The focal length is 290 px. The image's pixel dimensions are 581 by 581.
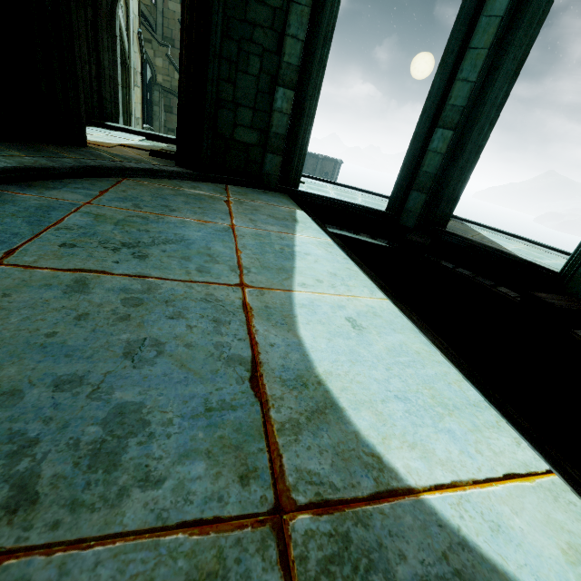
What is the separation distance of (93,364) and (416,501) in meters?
1.51

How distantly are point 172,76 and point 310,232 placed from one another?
28866 millimetres

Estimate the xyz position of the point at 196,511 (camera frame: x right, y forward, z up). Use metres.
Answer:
(-0.31, 0.95, -0.72)

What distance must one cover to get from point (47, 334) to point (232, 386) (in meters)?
0.97

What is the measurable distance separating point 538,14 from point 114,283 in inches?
294

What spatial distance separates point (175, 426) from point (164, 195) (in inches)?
152

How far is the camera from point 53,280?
1.86 meters

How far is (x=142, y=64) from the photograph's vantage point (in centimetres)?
1427

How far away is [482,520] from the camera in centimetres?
113

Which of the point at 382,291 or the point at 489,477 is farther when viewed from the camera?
the point at 382,291

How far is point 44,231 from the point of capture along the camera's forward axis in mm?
2438

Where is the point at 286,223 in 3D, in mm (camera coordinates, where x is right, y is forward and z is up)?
(-61, 4371, 1004)

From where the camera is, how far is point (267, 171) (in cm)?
633

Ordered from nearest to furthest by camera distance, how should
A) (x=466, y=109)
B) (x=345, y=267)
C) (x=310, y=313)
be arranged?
(x=310, y=313) < (x=345, y=267) < (x=466, y=109)

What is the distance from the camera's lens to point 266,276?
262 cm

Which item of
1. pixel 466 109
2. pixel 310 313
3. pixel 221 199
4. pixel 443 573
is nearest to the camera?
pixel 443 573

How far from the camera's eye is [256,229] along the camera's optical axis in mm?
3797

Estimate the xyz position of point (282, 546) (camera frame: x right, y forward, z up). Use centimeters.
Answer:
(-2, 92, -81)

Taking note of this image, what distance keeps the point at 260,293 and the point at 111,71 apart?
11.7 metres

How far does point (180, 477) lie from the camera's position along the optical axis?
103cm

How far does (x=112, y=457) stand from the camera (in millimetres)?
1036

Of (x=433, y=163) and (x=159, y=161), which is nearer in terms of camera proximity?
(x=433, y=163)

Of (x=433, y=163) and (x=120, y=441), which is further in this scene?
(x=433, y=163)
